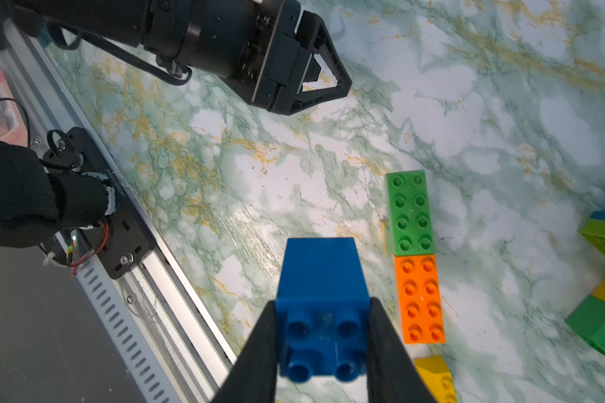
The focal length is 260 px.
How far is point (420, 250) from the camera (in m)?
0.204
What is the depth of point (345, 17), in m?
0.328
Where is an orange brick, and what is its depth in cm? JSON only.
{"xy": [418, 289], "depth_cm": 20.2}
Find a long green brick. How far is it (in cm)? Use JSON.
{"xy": [410, 226], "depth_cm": 20.6}
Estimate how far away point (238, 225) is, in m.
0.323
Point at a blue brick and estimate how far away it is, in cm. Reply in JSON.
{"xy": [321, 303], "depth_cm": 8.3}
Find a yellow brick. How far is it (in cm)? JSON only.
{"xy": [431, 367], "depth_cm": 26.8}
